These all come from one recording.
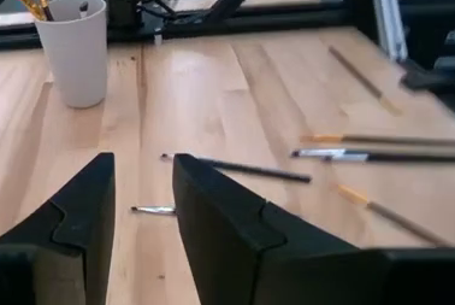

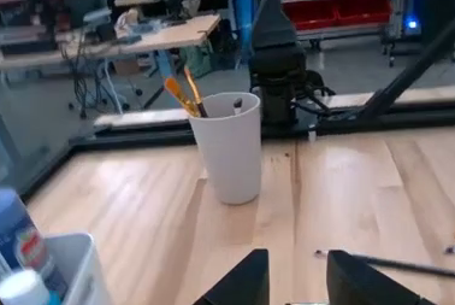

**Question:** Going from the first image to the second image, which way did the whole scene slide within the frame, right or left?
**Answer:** Right

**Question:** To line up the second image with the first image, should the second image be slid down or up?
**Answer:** Up

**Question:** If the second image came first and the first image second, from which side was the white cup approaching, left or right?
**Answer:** Right

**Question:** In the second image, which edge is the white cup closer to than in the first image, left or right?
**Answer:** Right

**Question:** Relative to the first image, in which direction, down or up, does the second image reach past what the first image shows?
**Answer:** Up

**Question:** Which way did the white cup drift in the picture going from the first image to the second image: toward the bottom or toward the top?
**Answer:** Toward the bottom

